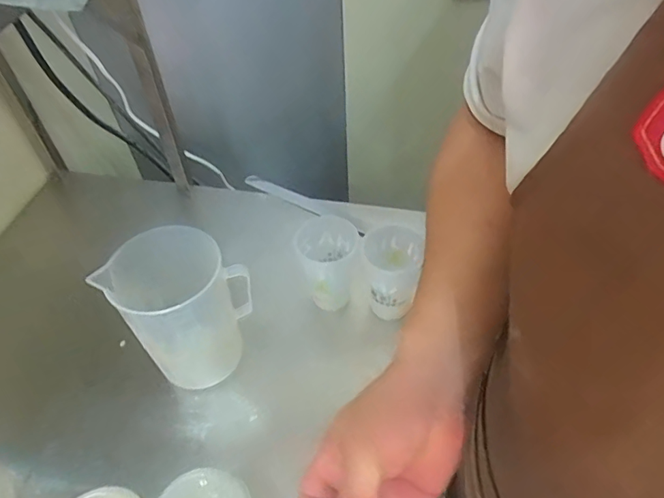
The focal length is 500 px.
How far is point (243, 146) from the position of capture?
134.7cm

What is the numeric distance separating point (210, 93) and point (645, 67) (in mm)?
1033

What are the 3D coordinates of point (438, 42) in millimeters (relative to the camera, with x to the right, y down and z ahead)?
(319, -616, 1480)

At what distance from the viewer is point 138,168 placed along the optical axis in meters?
1.281

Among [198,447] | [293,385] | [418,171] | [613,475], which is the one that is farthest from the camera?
[418,171]

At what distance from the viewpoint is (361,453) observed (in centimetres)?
32.8

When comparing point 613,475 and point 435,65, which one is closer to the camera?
point 613,475

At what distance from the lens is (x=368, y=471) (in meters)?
0.323

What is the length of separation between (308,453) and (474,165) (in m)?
0.427

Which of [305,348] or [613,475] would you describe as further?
[305,348]

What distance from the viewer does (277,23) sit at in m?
1.264

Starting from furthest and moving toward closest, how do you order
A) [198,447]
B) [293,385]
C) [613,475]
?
[293,385]
[198,447]
[613,475]

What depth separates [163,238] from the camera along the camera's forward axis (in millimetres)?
581

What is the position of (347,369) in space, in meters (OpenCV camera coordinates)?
(0.023, 0.178, 0.733)

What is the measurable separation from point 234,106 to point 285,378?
78.0 cm

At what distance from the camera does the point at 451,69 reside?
5.087ft

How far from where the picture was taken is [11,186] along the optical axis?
94.9 cm

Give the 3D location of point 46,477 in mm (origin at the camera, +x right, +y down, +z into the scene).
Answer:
(-343, 275, 596)

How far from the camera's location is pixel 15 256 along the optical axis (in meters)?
0.989

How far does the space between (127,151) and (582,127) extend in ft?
3.928

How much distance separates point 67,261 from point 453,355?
974 mm

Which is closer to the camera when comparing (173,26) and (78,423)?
(78,423)

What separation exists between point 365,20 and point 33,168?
0.873 metres
